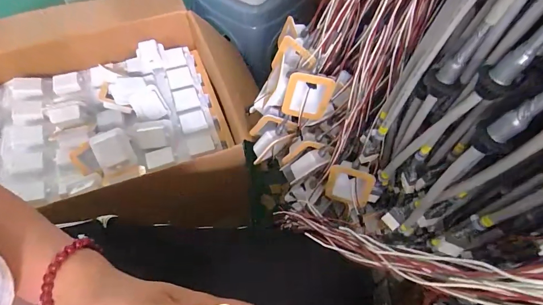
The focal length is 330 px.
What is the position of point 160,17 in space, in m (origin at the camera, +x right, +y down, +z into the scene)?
(-0.258, -0.313, 0.759)

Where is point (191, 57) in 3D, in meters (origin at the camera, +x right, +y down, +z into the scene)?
(-0.198, -0.235, 0.810)

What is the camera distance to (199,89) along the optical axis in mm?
759

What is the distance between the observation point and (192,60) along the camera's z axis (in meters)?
0.799

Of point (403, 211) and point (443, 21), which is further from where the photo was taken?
point (403, 211)

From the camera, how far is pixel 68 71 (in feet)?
2.498

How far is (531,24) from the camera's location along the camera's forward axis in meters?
0.238

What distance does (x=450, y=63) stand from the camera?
0.288 m

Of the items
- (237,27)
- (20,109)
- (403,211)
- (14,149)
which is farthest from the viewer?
(237,27)

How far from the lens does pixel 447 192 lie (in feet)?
1.153

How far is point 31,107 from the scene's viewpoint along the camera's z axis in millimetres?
704

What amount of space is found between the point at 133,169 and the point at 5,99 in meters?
0.350

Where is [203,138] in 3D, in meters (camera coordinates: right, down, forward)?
(-0.143, -0.029, 0.685)

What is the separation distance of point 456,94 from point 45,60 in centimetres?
83.3

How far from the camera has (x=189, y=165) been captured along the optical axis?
1.870ft

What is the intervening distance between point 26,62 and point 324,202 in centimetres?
72.3

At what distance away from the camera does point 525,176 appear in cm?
29.5

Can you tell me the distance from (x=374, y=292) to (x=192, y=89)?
56.1 centimetres

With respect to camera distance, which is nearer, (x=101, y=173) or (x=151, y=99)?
(x=101, y=173)

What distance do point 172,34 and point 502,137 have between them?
73.6 centimetres

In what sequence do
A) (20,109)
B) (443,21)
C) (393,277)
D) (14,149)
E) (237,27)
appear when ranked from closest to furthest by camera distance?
(443,21), (393,277), (14,149), (20,109), (237,27)

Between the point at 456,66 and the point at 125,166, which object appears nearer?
the point at 456,66

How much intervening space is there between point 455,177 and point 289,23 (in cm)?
34.7
